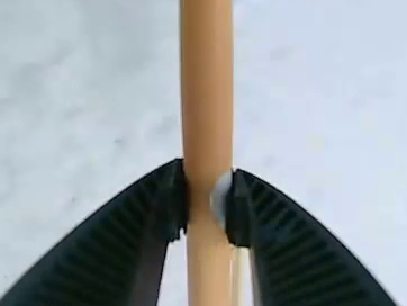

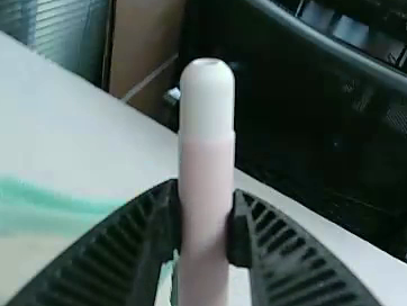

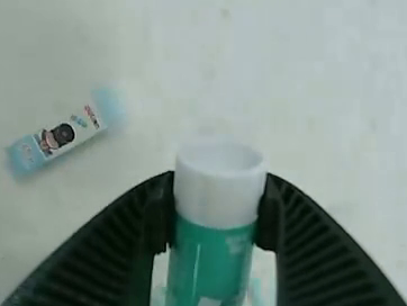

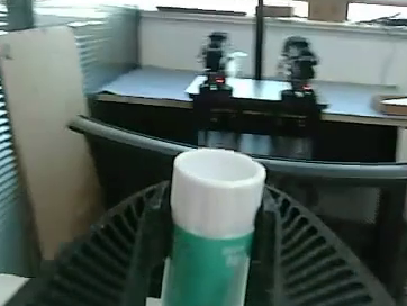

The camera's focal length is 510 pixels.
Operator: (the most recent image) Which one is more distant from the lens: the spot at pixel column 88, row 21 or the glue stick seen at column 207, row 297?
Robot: the spot at pixel column 88, row 21
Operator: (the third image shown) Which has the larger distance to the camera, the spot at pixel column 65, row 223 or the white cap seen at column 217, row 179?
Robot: the spot at pixel column 65, row 223
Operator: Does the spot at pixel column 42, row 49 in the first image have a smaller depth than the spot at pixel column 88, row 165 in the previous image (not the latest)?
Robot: yes
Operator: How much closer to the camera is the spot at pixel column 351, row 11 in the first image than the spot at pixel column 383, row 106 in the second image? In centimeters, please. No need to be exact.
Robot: 39 centimetres
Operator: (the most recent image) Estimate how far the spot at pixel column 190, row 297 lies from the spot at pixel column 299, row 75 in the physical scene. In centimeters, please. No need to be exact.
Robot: roughly 118 centimetres
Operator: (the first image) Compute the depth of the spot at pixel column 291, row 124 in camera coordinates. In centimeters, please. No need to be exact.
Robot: roughly 27 centimetres
